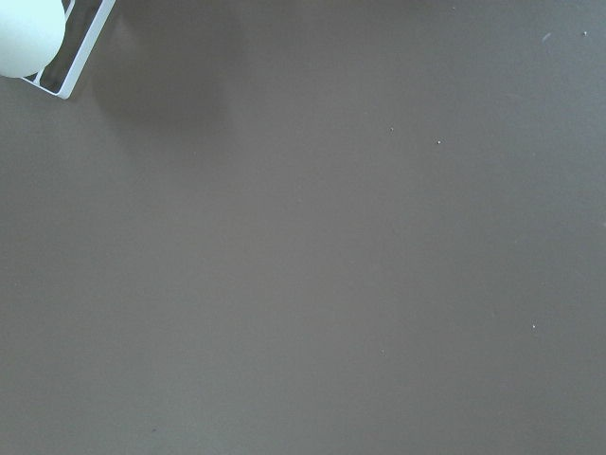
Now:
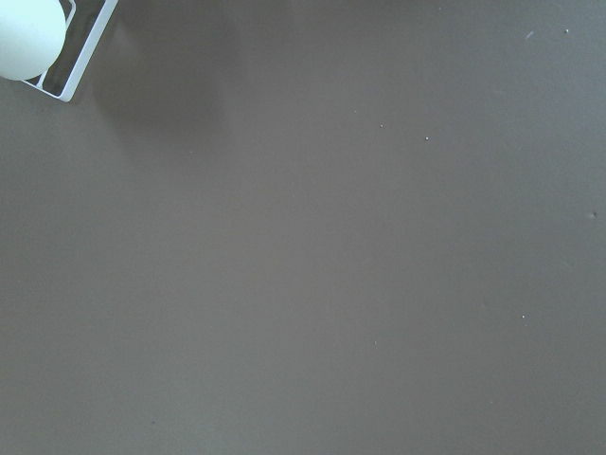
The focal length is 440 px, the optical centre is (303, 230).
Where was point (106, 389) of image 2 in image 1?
[106, 395]
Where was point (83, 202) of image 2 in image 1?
[82, 203]
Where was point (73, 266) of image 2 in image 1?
[72, 269]
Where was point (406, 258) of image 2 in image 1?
[415, 265]
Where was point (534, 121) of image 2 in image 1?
[549, 126]
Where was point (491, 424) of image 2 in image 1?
[499, 434]
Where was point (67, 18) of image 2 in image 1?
[66, 11]
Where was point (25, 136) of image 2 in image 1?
[21, 133]
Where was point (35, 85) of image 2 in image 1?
[32, 82]
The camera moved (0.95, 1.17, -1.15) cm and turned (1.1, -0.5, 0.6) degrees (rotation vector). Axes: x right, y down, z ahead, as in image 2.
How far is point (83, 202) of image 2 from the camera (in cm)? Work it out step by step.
Match in image 1: (82, 203)
Lens distortion: small
Without the rotation = (82, 203) rotated by (-1.1, 0.5, -0.6) degrees = (87, 214)
Parallax in y = 214 - 202 = 12 px
Pixels from centre = 214 - 230 = -16 px
Depth = (focal length * move down - pixels from centre * move ahead) / parallax = (440 * 1.17 - (-16) * (-1.15)) / 12 = (514.8 - 18.4) / 12 = 496.4 / 12 = 41.4 cm
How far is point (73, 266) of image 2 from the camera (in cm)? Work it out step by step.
Match in image 1: (72, 269)
Lens distortion: small
Without the rotation = (72, 269) rotated by (-1.1, 0.5, -0.6) degrees = (77, 280)
Parallax in y = 280 - 266 = 14 px
Pixels from centre = 280 - 230 = 50 px
Depth = (focal length * move down - pixels from centre * move ahead) / parallax = (440 * 1.17 - 50 * (-1.15)) / 14 = (514.8 - (-57.5)) / 14 = 572.3 / 14 = 40.9 cm
